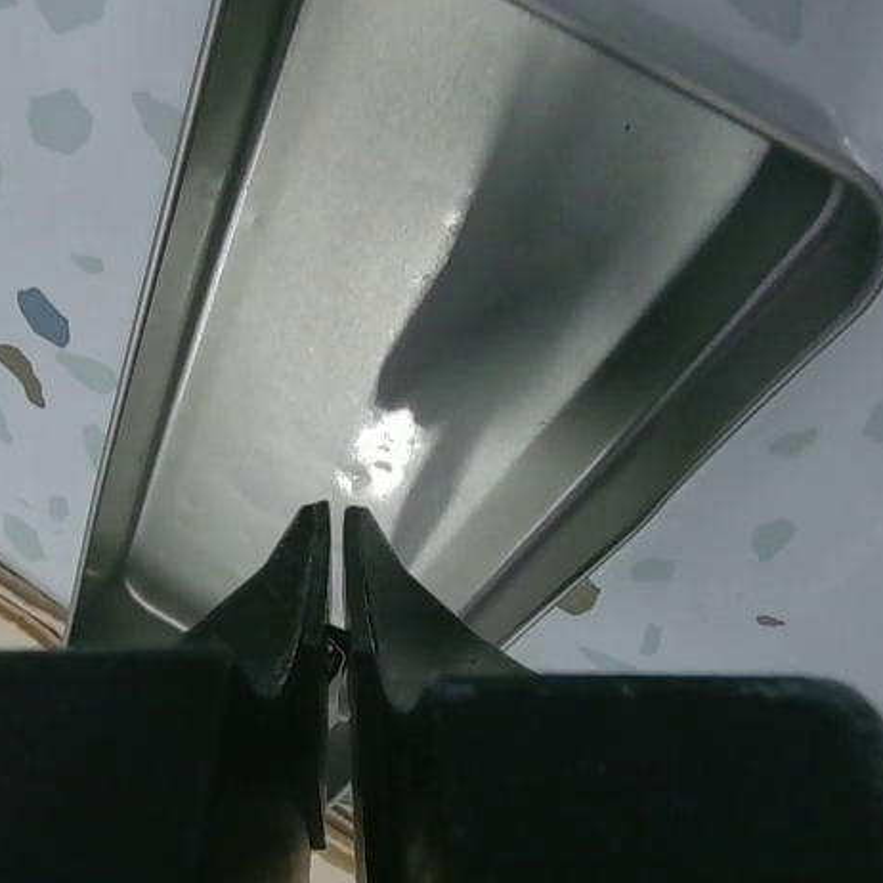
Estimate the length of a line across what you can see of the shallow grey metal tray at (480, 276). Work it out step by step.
Real size ≈ 11.7 cm
Edges: (149, 278), (735, 424)
Size in the image = √((735 − 149)² + (424 − 278)²) = 604 px
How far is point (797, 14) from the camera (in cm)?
9.6
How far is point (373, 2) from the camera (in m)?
0.112
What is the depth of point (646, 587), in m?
0.161
